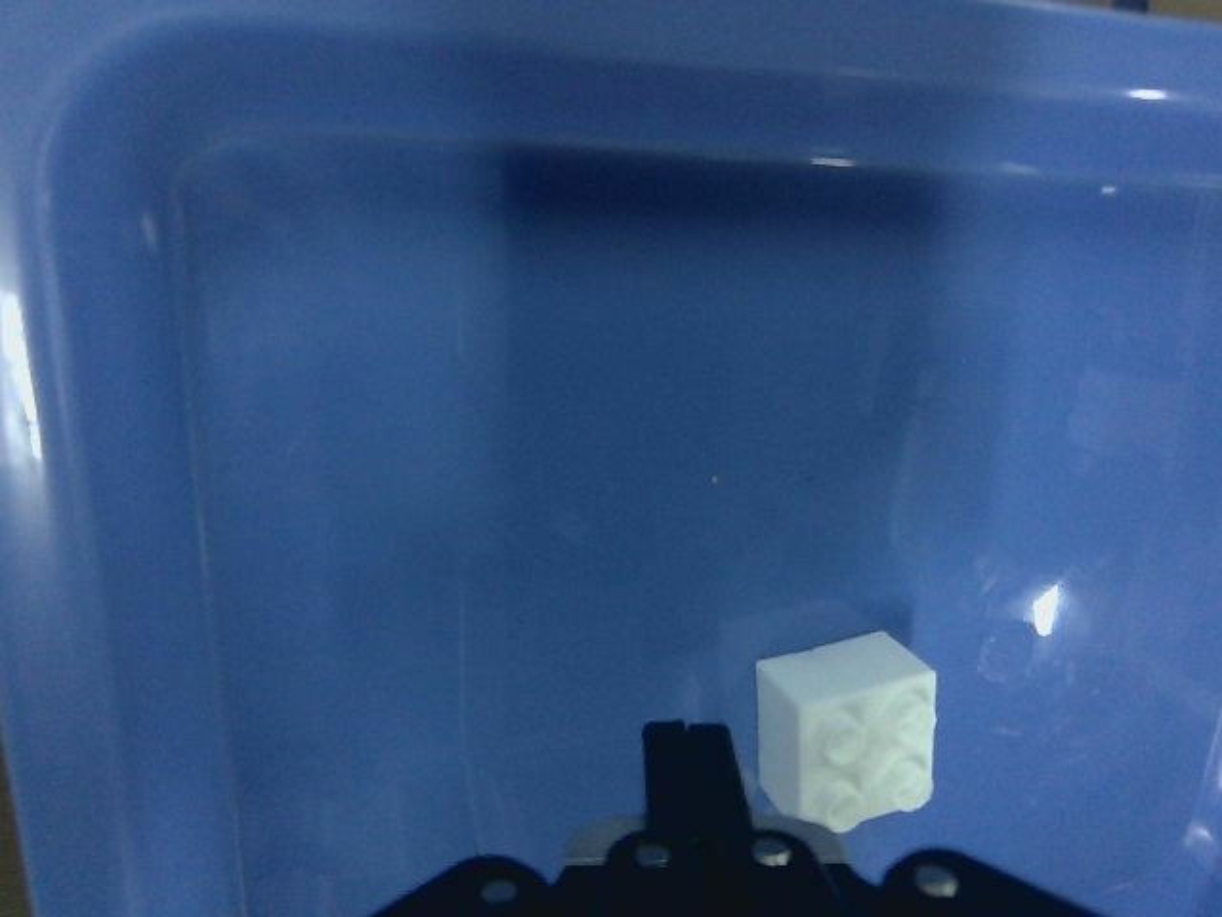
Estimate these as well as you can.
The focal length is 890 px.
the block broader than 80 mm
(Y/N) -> N
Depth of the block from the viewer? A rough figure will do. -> About 177 mm
